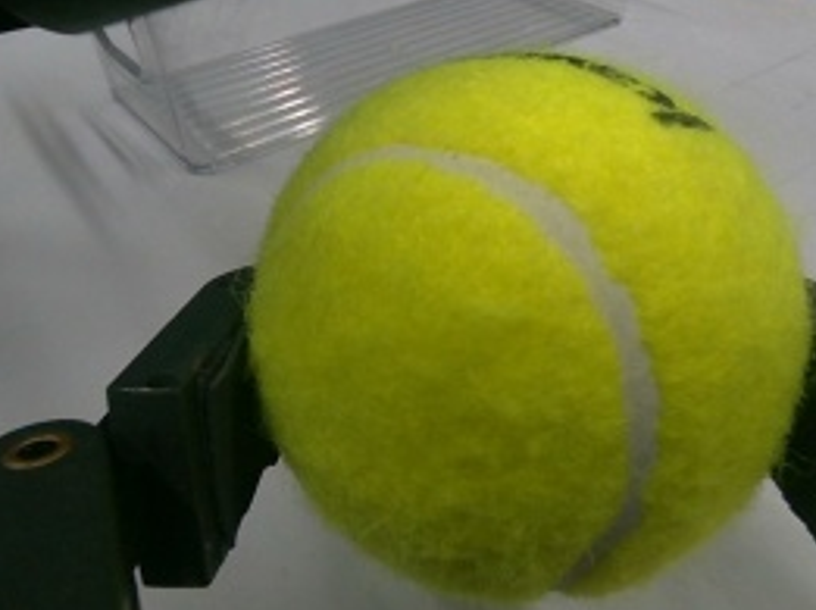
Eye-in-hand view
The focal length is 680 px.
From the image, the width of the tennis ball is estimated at five centimetres.
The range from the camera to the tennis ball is five centimetres.
